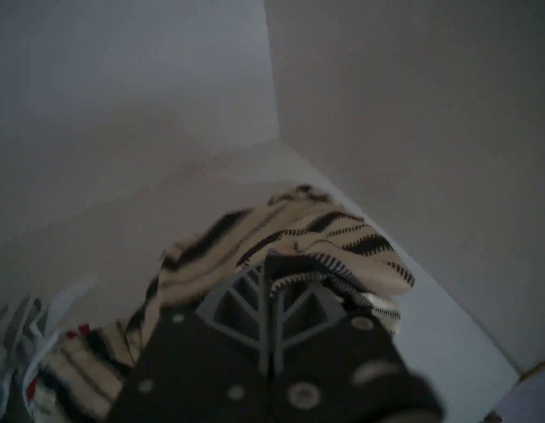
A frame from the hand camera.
* **more distant: the point at <324, 299> or the point at <419, 6>:** the point at <419, 6>
* **the point at <324, 299> to the point at <419, 6> dist:** 219 millimeters
* **camera range to the point at <75, 419>:** 157 millimeters
* **which farther the point at <83, 31> or the point at <469, 138>:** the point at <83, 31>
* **foreground pick, the point at <407, 358> vs the point at <490, 221>:** the point at <490, 221>
* **distance from the point at <407, 358> to the point at <490, 221>:** 140 millimeters
* **est. distance the point at <469, 138> to the point at <83, 31>:** 463 millimeters
